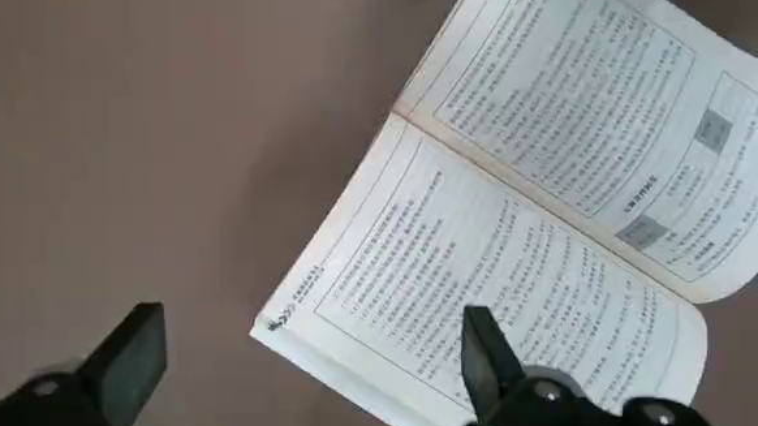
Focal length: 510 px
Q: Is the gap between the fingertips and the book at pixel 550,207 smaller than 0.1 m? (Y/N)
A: N
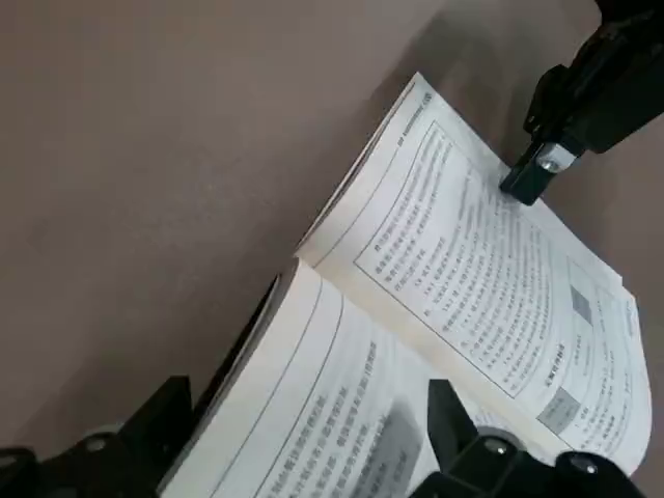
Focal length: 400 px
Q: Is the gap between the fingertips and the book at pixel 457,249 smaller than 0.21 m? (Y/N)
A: Y
